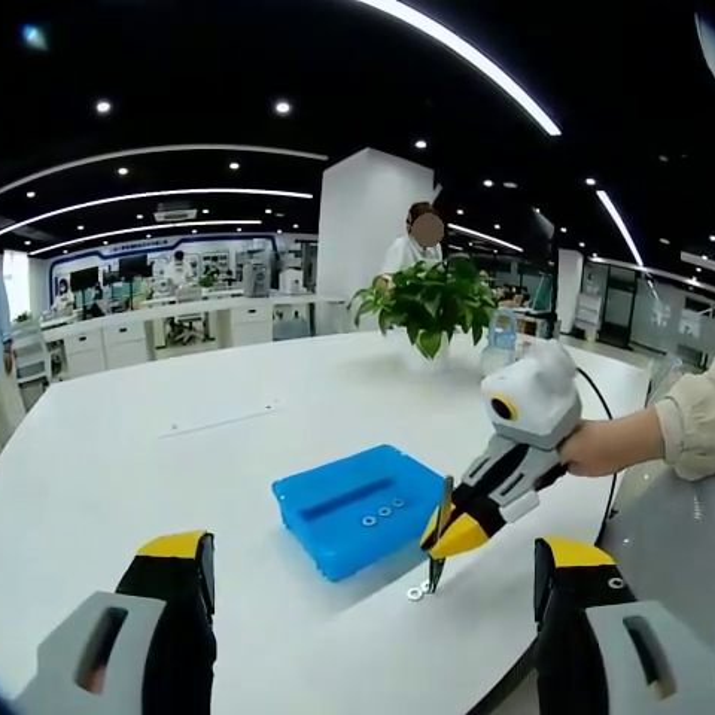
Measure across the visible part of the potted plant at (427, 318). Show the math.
Real span ≈ 26.4 cm
Edges: (409, 269), (443, 359)
Span in the image = √((443 - 409)² + (359 - 269)²) = 96 px
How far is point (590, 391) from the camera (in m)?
0.804
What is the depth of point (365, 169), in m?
2.720
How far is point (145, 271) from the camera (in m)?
3.914
